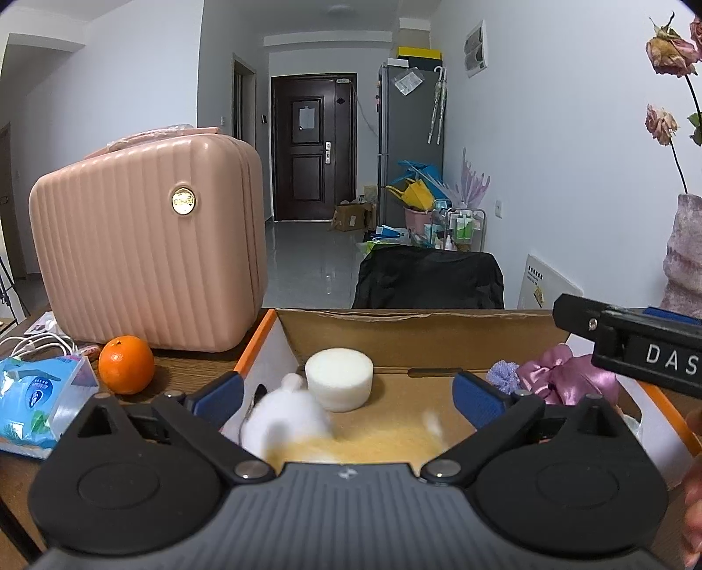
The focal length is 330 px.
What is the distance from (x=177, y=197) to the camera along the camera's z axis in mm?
262

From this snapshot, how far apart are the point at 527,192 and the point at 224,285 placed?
143.1 cm

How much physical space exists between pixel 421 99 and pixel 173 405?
2.949 metres

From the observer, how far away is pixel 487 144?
1.689m

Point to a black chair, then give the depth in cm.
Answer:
(428, 281), 110.2 cm

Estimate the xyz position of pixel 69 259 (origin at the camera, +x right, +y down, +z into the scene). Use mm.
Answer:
(-328, -39, 278)

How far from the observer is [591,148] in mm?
797

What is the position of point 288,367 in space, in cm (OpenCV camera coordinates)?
(-5.6, 6.8, 29.5)

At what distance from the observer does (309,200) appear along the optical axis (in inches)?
177.90

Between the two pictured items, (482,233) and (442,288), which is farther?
(482,233)

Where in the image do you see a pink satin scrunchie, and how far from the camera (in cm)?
[566,375], 17.3 cm

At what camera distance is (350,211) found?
13.196 feet

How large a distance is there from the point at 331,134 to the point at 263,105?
1.022 m

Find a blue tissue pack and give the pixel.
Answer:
[34,404]

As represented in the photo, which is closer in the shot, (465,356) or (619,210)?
(465,356)

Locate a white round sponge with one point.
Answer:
[338,379]

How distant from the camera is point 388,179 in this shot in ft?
8.783

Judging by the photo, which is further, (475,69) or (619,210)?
(475,69)

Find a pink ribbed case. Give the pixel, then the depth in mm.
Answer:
[148,250], 281 mm

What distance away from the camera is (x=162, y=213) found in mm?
267

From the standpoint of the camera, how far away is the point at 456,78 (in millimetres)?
2021

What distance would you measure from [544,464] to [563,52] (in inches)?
56.01

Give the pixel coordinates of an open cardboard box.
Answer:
(421, 323)
